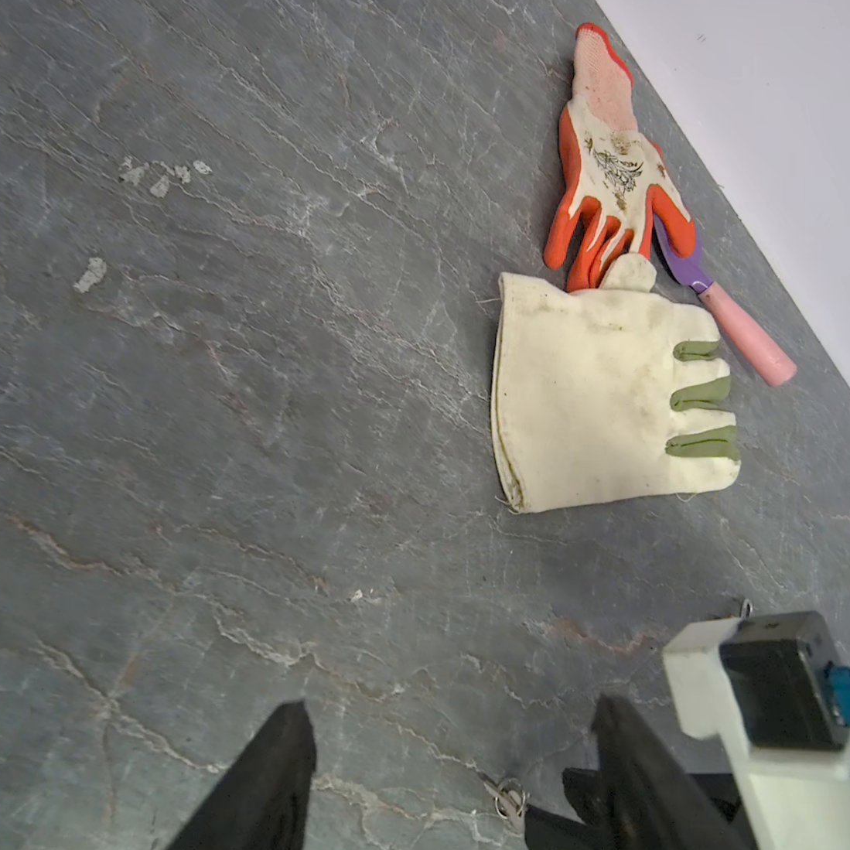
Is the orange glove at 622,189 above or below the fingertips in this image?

In the image, the orange glove at 622,189 is above the fingertips.

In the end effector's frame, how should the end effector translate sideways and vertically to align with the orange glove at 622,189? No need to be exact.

The gripper should go 14 cm to the right and 7 cm up.

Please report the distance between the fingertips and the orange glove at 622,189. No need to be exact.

Looks like 39 cm.

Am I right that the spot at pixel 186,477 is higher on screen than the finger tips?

Yes.

